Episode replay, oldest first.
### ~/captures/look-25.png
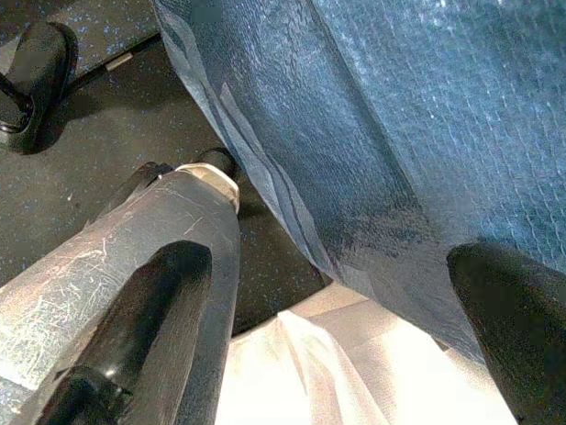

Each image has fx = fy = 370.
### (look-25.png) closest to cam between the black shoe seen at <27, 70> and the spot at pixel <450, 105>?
spot at pixel <450, 105>

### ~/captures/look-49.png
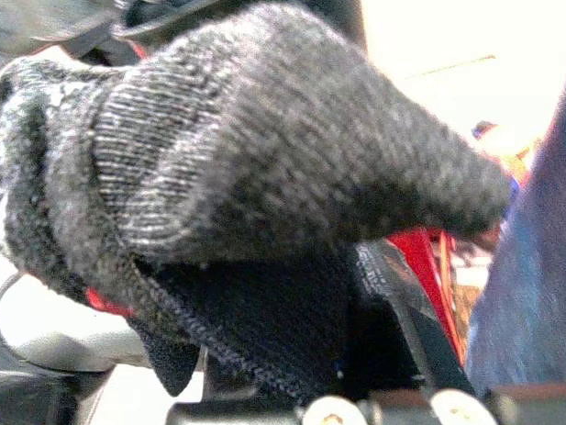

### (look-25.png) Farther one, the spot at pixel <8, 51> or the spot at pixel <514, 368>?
spot at pixel <8, 51>

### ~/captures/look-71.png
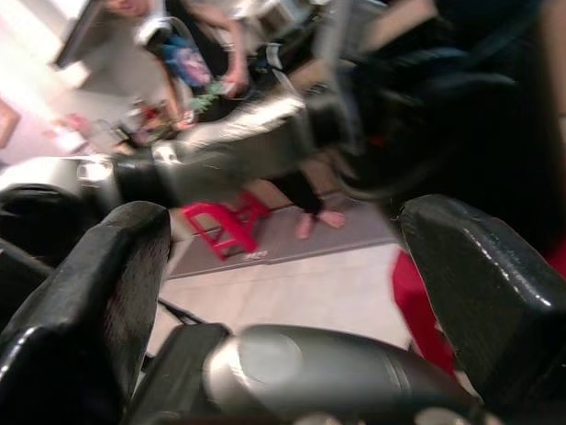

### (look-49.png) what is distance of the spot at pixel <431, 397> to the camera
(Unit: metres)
0.066

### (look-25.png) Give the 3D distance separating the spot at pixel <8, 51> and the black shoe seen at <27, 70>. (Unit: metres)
0.069

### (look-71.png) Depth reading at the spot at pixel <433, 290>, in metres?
0.089

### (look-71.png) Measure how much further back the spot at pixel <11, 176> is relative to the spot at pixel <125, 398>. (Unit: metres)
0.177

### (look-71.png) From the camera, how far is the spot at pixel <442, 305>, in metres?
0.085

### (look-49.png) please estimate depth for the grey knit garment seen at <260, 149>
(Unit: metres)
0.066

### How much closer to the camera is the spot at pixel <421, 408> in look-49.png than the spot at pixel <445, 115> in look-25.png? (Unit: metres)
0.020

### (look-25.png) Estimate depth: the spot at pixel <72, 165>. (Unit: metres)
0.582

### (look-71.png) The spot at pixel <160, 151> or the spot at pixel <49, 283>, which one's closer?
spot at pixel <49, 283>

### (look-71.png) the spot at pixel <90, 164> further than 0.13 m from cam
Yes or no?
Yes

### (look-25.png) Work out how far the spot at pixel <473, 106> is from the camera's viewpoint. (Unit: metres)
0.078

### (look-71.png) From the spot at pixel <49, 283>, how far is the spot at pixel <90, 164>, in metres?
0.250

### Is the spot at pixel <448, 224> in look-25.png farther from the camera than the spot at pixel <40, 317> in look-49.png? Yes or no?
No

